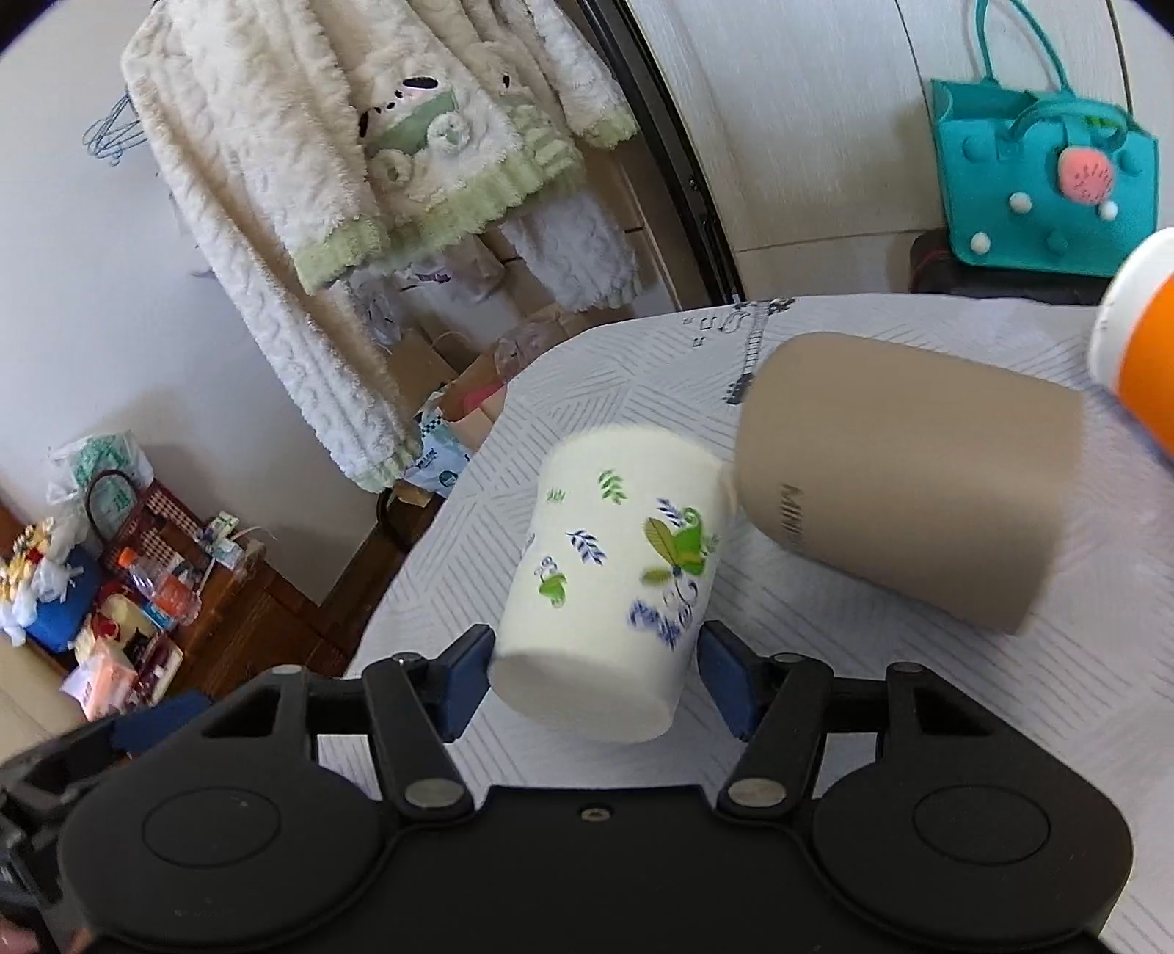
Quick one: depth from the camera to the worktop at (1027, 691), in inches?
About 4.8in
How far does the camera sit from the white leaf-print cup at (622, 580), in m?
About 0.120m
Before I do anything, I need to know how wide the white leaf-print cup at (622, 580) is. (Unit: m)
About 0.047m
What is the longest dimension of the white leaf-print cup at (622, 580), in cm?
About 8.1cm
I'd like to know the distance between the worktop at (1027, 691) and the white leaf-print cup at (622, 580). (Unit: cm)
About 13.4cm
